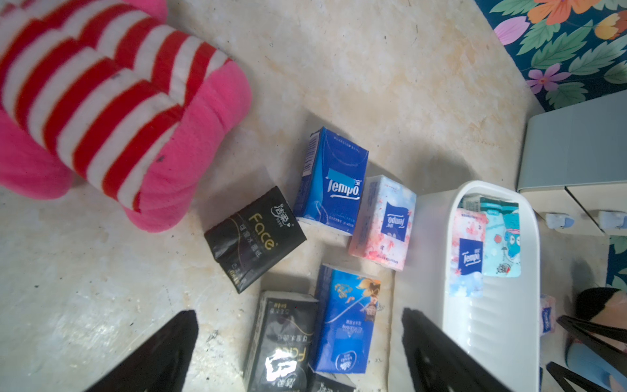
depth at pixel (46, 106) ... 8.2 cm
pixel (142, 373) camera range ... 6.4 cm
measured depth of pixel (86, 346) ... 13.3 cm
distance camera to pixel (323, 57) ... 21.6 cm
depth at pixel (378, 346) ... 22.8 cm
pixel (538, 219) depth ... 39.0 cm
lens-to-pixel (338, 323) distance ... 17.5 cm
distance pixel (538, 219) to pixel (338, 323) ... 45.1 cm
